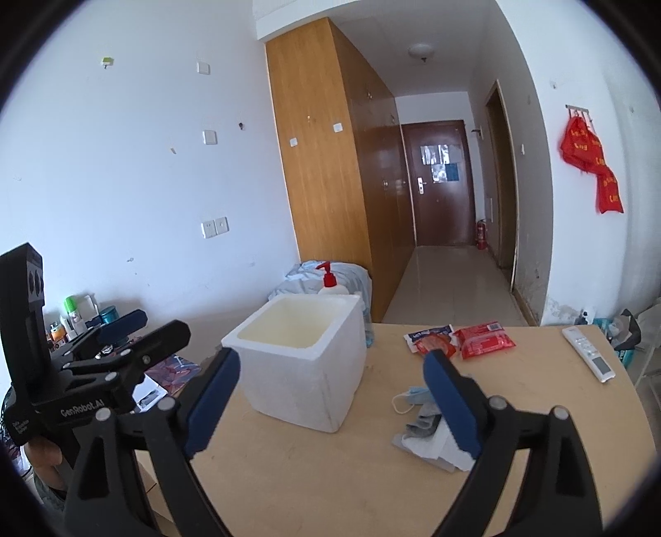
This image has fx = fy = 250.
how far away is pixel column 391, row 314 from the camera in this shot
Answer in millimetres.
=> 2148 millimetres, roughly.
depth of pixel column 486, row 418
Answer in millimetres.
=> 67 millimetres, roughly.
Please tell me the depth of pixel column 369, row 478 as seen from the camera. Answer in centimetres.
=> Roughly 25.8 centimetres from the viewpoint.
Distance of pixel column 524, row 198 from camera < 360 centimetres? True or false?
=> True.
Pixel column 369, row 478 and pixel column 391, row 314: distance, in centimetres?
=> Close to 194.8 centimetres.
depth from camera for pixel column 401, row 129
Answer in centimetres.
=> Pixel column 401, row 129 sits about 336.9 centimetres away.
